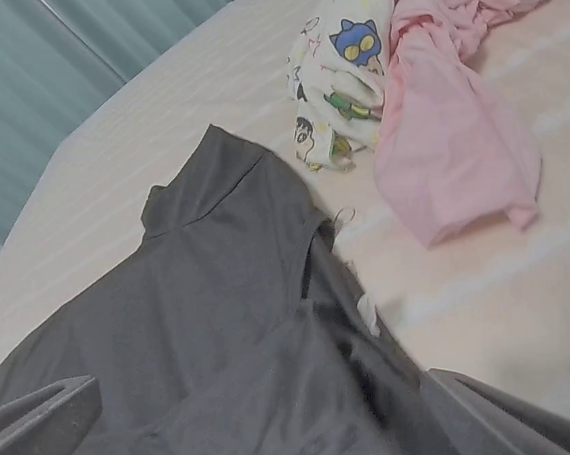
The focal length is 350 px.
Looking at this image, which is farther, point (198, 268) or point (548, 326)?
point (198, 268)

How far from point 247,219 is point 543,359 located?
251mm

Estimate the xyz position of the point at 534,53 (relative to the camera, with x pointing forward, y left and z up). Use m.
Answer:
(0.246, -0.216, 0.143)

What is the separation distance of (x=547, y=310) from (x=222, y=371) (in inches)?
8.06

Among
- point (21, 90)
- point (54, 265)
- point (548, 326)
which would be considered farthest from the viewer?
point (21, 90)

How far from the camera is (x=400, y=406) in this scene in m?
0.164

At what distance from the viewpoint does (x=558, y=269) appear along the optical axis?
0.544 feet

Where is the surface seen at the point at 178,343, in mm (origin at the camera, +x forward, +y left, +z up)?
(278, 87, -97)

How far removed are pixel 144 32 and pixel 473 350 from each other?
1604 mm

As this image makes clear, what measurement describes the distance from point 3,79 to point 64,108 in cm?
35.3

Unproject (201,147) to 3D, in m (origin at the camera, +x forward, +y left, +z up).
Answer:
(0.412, 0.100, 0.097)

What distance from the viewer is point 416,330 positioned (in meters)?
0.195

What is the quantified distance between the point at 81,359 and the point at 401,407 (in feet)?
1.061

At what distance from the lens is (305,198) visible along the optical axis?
0.895 ft

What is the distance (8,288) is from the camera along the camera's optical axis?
0.627m

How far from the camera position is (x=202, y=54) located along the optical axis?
782 millimetres

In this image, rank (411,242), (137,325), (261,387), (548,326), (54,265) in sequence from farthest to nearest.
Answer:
(54,265)
(137,325)
(411,242)
(261,387)
(548,326)

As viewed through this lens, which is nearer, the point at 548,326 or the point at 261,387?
the point at 548,326

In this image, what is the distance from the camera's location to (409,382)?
0.563ft

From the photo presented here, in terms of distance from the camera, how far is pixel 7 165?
65.72 inches

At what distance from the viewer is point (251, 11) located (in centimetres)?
78.8

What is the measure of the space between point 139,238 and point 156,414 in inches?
9.44

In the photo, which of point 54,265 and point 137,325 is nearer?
point 137,325
